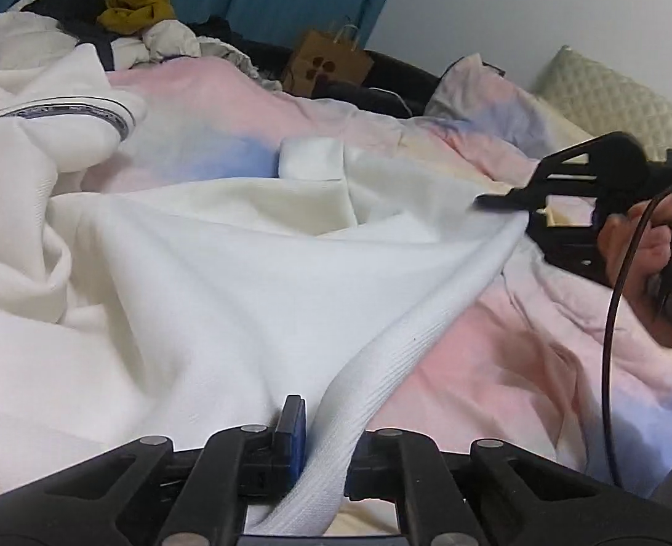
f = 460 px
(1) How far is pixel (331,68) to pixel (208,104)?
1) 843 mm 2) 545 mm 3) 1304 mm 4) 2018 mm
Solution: 3
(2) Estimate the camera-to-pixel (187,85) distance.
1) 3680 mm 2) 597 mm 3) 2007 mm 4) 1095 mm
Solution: 2
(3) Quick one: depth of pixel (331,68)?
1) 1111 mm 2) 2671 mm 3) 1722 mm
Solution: 3
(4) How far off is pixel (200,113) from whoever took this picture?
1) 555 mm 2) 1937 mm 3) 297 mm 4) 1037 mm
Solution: 1
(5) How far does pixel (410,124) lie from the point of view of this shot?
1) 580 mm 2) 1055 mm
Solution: 2
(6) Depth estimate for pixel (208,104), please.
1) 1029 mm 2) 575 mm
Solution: 2
